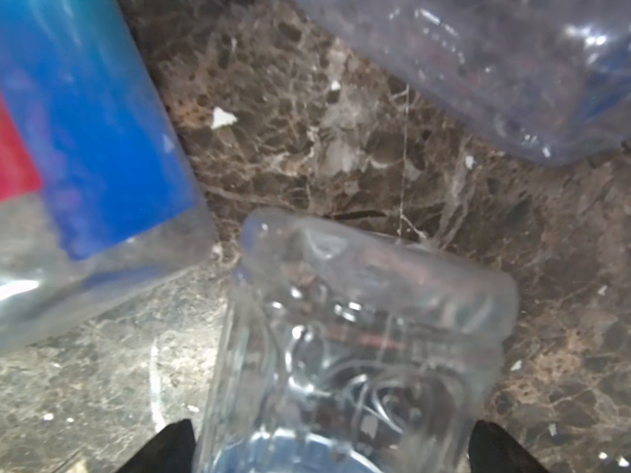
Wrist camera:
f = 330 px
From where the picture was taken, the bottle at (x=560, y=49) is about 0.060 meters away.
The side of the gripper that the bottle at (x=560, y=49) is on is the right.
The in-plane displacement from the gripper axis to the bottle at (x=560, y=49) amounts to 0.044 meters to the right and 0.092 meters up.
